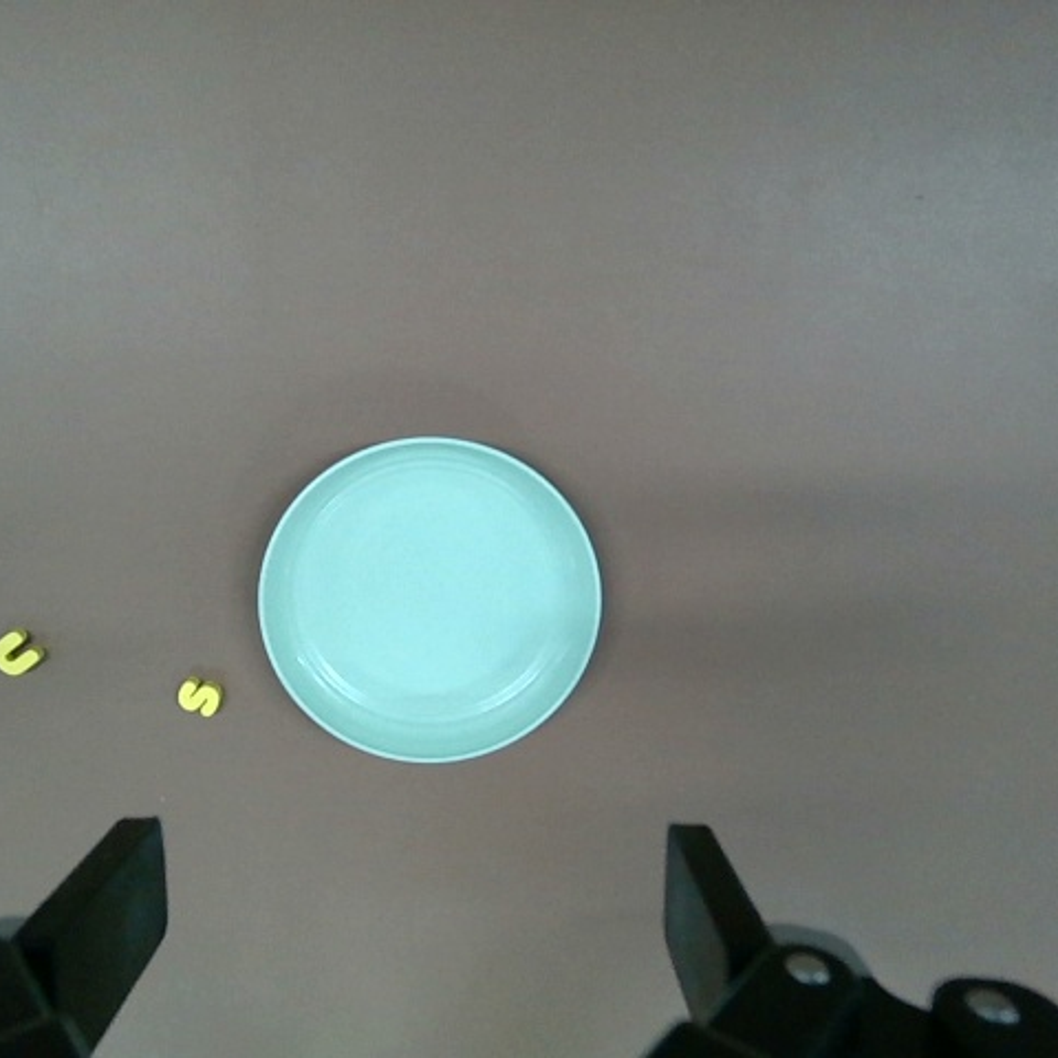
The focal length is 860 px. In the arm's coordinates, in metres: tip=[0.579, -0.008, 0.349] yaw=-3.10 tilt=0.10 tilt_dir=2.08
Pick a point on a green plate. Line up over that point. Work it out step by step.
Green plate: pixel (433, 598)
Where the gripper would land: (427, 514)
Offset right in the picture: about 0.002 m
Offset up in the picture: about -0.052 m
Picture right, in the arm's axes = (cos(yaw), sin(yaw)) = (cos(-3.10), sin(-3.10)) = (-0.999, -0.042)
Picture up, in the arm's axes = (-sin(yaw), cos(yaw)) = (0.042, -0.999)
Move = offset right * picture right + offset up * picture up = 0.002 * (-0.999, -0.042) + (-0.052) * (0.042, -0.999) = (-0.004, 0.052) m
Target = tip + move = (0.579, -0.008) + (-0.004, 0.052) = (0.575, 0.044) m
Distance to move = sqrt((-0.004)^2 + 0.052^2) = 0.052 m
Lined up before the move (within 0.02 m)? 0.052 >= 0.02, so no
